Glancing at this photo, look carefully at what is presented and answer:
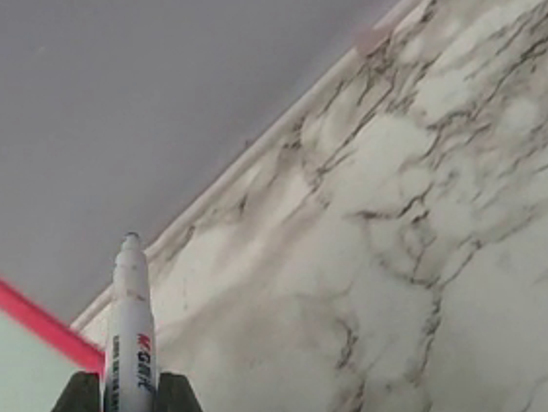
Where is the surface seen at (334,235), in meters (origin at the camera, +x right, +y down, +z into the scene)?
(0.023, 0.012, 0.306)

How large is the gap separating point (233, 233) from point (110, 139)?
6.7 cm

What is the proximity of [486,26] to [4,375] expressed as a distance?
20.7 cm

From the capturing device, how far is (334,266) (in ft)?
0.989

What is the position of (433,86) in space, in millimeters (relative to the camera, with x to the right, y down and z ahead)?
(57, -43, 297)

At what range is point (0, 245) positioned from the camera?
33.7 cm

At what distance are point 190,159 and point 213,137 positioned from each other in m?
0.015

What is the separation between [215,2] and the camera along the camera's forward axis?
29.0 centimetres

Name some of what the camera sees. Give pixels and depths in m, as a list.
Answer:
- marker [131,309]: 0.142 m

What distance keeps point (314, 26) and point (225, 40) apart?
39 millimetres

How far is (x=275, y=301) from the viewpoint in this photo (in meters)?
0.314

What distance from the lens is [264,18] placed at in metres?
0.306

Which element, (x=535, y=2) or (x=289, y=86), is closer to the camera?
(x=535, y=2)

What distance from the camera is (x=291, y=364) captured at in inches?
11.84

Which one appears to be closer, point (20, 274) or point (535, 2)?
point (535, 2)

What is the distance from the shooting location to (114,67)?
291 millimetres

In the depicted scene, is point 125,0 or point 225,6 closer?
point 125,0

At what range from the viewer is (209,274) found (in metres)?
0.341
